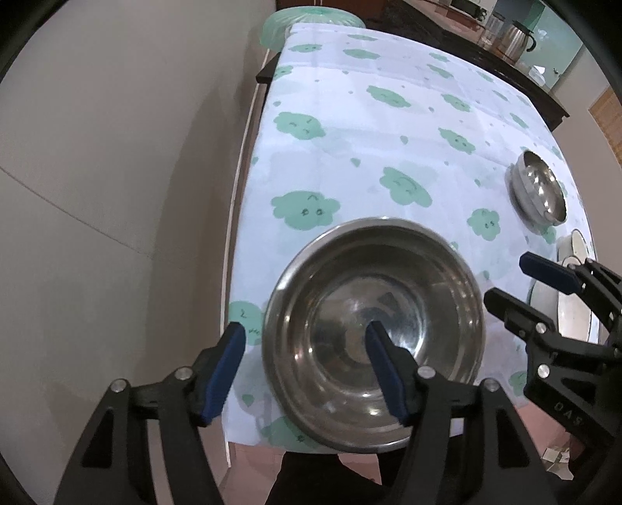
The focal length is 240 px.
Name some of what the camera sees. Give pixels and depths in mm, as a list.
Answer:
- tabletop [389, 136]: 262 mm
- large round stainless-steel bowl [346, 307]: 207 mm

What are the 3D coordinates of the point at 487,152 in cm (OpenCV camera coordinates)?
(29.7, -18.3, 26.7)

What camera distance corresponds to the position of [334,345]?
0.200 meters

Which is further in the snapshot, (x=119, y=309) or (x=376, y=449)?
(x=119, y=309)

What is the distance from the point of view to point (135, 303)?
0.360 metres

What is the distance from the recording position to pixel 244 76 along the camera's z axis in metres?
0.869

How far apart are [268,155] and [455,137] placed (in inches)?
10.97

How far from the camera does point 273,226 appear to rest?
231 mm

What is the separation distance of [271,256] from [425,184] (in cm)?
19.9

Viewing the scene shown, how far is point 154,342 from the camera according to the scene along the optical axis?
0.413m

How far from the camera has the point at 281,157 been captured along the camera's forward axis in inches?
9.81

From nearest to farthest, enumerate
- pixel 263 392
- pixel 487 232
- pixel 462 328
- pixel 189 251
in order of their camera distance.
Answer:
pixel 462 328 < pixel 263 392 < pixel 487 232 < pixel 189 251

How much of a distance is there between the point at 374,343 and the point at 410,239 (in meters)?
0.103

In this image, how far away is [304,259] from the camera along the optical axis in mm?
156

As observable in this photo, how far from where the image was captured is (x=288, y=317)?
164 millimetres

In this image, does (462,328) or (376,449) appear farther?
(462,328)

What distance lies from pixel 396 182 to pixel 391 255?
0.110m

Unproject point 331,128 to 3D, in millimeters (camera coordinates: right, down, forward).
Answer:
(34, -172, 261)
